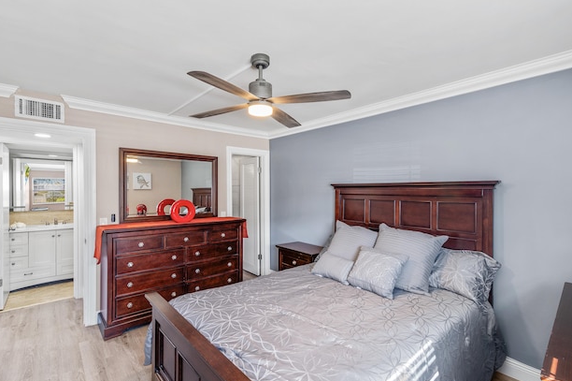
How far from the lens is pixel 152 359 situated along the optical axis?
202 centimetres

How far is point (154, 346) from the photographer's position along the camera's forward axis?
200cm

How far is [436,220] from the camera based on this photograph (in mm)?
2702

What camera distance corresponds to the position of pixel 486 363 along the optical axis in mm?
2040

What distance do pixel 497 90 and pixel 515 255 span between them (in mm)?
1398

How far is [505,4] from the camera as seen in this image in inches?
58.3

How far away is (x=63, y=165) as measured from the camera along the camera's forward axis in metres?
4.70

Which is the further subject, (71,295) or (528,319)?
(71,295)

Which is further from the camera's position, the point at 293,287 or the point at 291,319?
the point at 293,287

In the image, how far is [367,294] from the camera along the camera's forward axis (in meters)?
2.20

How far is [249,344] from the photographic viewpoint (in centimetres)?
150

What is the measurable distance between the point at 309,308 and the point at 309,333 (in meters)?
0.35

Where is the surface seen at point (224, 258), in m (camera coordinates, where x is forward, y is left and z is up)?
(3.63, 0.80, -0.89)

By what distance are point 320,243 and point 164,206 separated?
2.17 meters

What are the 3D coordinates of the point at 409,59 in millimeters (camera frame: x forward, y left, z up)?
(2112, -940, 993)

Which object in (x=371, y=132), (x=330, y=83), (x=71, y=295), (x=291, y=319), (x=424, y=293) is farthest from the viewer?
(x=71, y=295)

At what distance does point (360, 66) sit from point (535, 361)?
2.71 meters

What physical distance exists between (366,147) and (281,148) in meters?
1.62

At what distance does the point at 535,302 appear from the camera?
2.20 meters

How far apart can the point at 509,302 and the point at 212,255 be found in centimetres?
303

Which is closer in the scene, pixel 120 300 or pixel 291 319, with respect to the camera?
pixel 291 319

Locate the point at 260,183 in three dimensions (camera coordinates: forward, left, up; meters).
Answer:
(4.84, 0.44, 0.13)

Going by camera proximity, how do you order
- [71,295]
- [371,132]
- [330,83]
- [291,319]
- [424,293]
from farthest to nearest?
[71,295] → [371,132] → [330,83] → [424,293] → [291,319]
